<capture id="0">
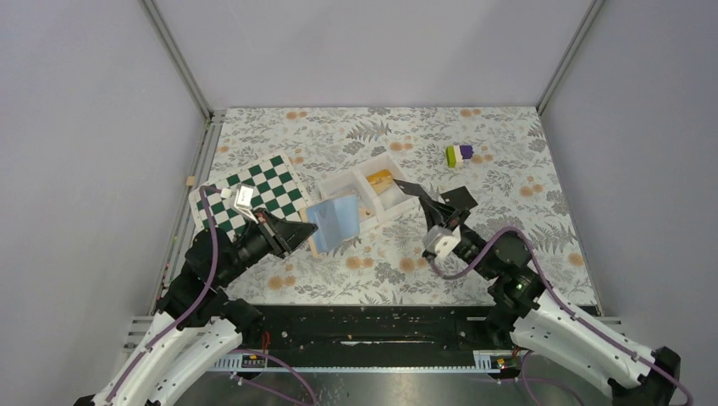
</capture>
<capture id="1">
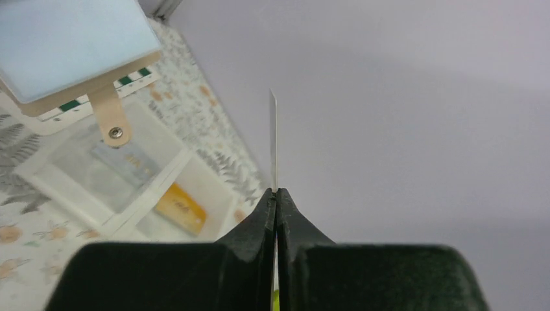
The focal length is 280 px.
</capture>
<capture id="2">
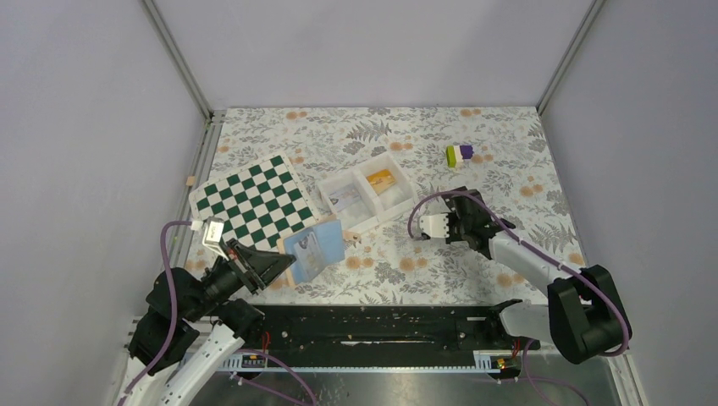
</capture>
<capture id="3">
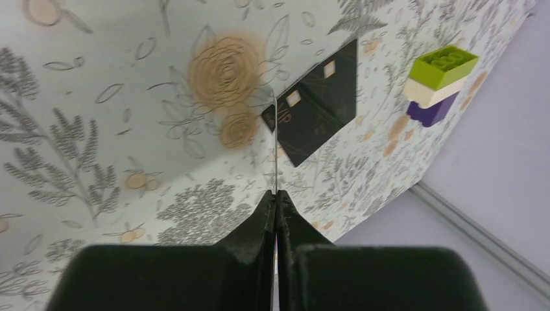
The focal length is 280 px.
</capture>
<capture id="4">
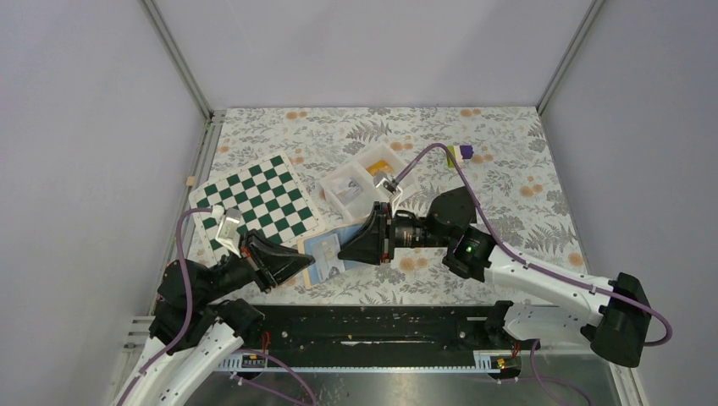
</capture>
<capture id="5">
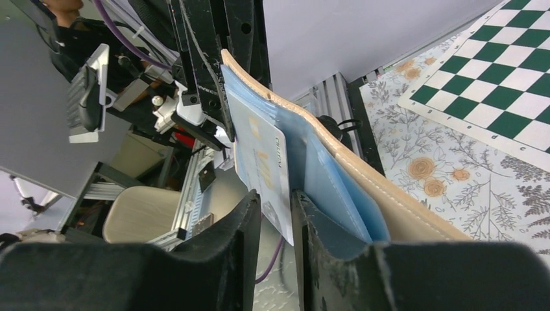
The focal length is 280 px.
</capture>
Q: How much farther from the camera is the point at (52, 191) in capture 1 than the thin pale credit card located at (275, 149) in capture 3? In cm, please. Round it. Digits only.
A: 9
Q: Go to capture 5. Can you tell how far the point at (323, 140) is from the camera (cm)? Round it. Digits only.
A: 10
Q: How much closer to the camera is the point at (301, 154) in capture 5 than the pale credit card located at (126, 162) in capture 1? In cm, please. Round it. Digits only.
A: 31
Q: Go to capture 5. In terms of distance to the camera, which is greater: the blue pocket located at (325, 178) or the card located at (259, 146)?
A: card
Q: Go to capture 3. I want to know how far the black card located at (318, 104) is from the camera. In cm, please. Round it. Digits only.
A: 21
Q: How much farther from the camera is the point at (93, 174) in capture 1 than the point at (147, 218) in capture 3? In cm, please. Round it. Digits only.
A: 21
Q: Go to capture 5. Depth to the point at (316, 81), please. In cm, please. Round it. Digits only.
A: 73
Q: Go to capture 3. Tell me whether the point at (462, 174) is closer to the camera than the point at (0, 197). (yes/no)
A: no
